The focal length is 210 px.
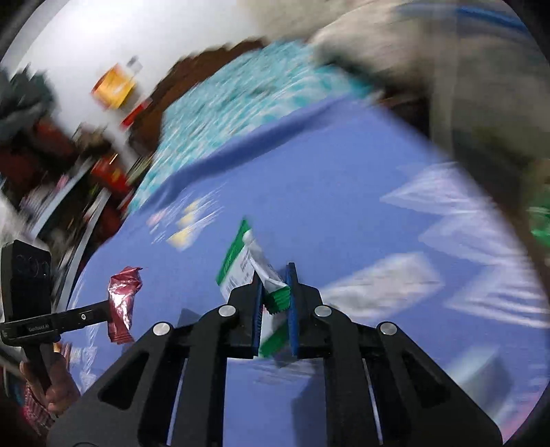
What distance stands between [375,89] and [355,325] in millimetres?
589

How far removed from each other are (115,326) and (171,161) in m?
0.774

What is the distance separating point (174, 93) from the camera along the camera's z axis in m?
1.649

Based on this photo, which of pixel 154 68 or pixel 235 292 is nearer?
pixel 235 292

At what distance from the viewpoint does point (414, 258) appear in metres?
0.137

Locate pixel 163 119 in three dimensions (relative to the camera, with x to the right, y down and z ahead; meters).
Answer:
(-1.080, -0.991, 1.671)

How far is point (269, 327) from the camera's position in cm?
11.5

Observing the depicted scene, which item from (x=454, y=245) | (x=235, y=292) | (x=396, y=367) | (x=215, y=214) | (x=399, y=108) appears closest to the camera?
(x=396, y=367)

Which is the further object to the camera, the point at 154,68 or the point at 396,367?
the point at 154,68

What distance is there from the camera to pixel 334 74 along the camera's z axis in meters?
0.494

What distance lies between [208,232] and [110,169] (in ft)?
6.767

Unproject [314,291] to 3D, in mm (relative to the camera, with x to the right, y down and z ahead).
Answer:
(19, 33, 97)

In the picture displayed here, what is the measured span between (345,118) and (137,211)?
0.619m

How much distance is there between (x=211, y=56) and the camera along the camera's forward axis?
1.571 metres

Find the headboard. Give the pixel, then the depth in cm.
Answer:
(193, 79), 163.4 cm

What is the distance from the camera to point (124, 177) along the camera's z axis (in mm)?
1713

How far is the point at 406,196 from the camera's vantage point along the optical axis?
0.585 feet

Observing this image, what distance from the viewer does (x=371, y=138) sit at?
26.4 cm
